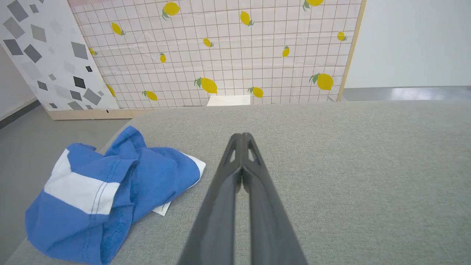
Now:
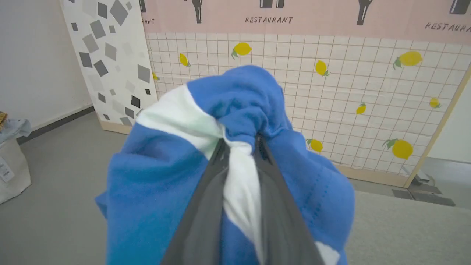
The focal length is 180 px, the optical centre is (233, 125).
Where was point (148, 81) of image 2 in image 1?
[86, 57]
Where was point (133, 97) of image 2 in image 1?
[75, 78]
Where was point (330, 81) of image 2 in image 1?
[255, 29]
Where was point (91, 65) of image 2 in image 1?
[21, 52]
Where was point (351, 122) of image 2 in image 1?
[281, 65]
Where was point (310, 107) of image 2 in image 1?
[244, 57]
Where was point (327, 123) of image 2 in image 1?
[262, 69]
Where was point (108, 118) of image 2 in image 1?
[55, 107]
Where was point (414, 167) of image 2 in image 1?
[337, 96]
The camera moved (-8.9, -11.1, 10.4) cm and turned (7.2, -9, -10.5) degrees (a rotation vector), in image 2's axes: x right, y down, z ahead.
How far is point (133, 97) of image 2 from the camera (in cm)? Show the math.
Match in image 1: (75, 78)
Lens distortion: too large to triangulate
Estimated depth ≈ 102.6 cm
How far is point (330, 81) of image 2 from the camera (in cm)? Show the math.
Match in image 1: (255, 29)
Lens distortion: small
With the camera's turn undone = (255, 29) rotated by (-7.2, 9, 10.5) degrees = (297, 61)
Disparity in x = 297 − 330 = -33 px
Pixels from centre = 297 − 233 = 64 px
Depth = (focal length × move right − pixels from centre × move ahead) ÷ disparity = (180 × (-8.9) − 64 × 10.4) ÷ (-33) = (-1602 − 665.6) ÷ (-33) = -2267.6 ÷ (-33) = 68.7 cm
